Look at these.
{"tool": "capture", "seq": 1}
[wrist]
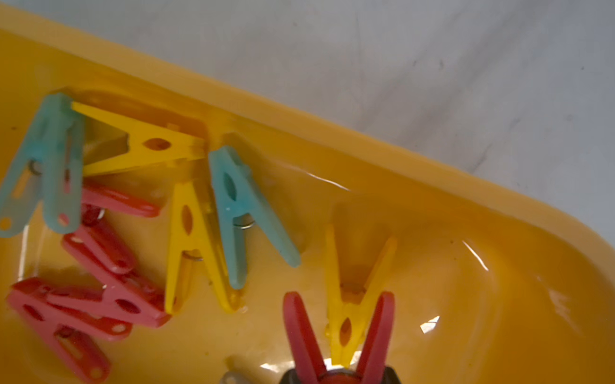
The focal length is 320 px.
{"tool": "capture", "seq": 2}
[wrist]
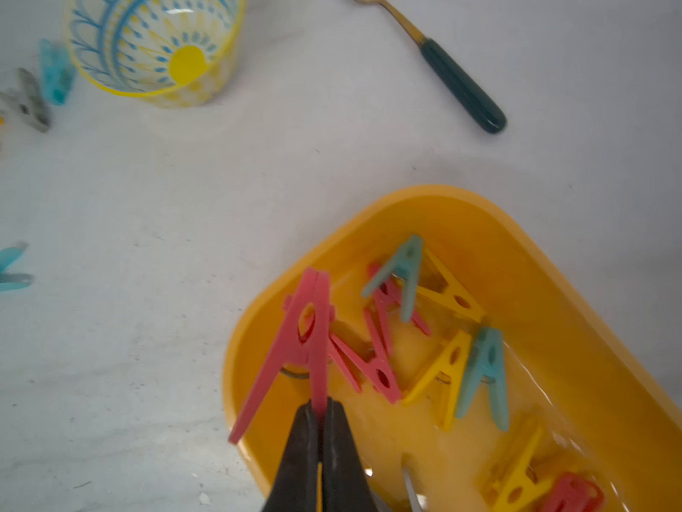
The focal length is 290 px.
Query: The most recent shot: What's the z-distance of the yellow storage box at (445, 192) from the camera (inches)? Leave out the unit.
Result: 6.0
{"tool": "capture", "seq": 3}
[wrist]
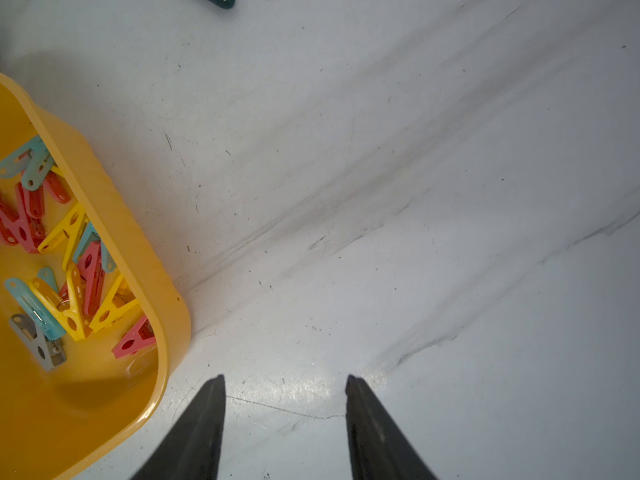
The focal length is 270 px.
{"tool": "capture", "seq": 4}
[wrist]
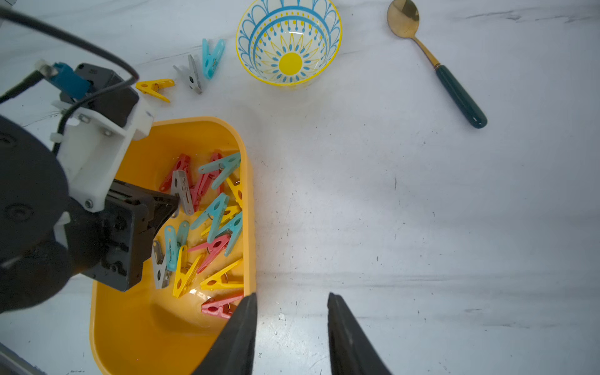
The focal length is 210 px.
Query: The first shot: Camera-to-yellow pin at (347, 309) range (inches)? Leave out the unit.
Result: 5.2
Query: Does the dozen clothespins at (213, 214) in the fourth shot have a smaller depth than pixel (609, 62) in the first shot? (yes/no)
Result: no
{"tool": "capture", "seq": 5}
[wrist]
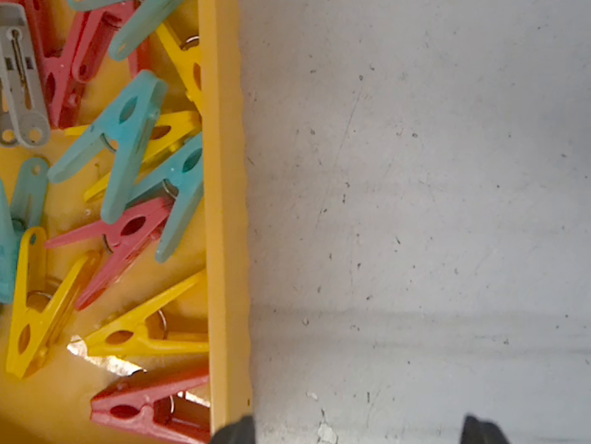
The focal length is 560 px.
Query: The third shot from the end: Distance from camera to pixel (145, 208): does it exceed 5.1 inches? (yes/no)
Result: yes
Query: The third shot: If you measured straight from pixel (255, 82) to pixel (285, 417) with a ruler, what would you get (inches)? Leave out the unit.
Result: 10.0
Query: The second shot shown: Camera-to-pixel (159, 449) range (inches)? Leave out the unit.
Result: 7.6
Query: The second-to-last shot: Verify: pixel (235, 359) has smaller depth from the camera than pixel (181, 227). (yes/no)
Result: yes
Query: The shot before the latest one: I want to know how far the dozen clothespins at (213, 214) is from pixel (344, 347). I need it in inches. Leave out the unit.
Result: 8.4
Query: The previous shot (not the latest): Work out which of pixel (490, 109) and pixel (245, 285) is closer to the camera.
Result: pixel (245, 285)
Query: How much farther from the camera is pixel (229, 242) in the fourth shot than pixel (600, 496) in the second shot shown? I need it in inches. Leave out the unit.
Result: 3.2
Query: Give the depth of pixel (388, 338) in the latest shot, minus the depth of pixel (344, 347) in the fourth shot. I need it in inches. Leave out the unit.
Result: 6.5
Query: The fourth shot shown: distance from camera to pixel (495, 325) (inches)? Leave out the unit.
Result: 8.7
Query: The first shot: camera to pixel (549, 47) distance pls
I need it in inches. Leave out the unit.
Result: 4.8
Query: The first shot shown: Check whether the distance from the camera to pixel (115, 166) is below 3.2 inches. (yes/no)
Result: no
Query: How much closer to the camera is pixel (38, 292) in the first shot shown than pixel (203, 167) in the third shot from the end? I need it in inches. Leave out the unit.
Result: 2.2
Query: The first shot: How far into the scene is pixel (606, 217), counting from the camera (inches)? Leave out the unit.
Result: 4.8
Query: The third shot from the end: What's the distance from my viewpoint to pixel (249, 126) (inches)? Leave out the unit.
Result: 8.4
